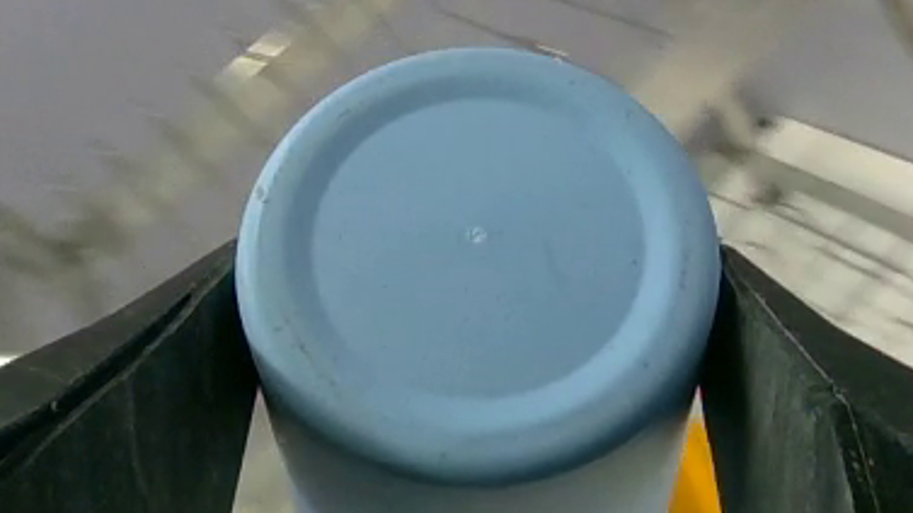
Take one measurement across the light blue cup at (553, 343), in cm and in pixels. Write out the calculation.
Physical size ≈ 5.5 cm
Edges: (274, 419), (716, 299)
Size in pixels = √((716 - 274)² + (419 - 299)²) = 458 px
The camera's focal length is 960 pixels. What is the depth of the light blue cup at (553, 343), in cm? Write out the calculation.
Depth = focal length · physical size / size in pixels = 960 · 5.5 / 458 = 11.5 cm
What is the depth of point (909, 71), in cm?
64.7
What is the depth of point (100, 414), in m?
0.09
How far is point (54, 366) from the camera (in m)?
0.10
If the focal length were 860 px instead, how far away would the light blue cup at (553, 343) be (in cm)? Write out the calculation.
Depth = focal length · physical size / size in pixels = 860 · 5.5 / 458 = 10.3 cm
